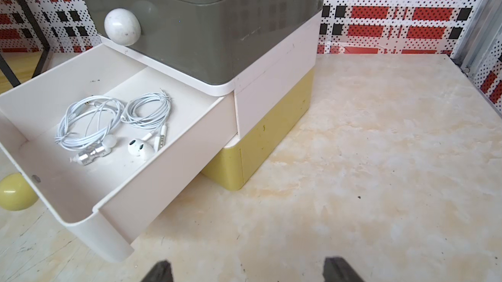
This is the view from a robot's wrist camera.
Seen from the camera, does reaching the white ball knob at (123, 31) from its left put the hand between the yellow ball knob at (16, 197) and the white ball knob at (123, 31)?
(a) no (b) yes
(b) yes
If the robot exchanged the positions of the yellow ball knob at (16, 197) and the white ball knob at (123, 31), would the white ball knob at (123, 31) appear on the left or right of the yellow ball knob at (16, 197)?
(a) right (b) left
(b) left
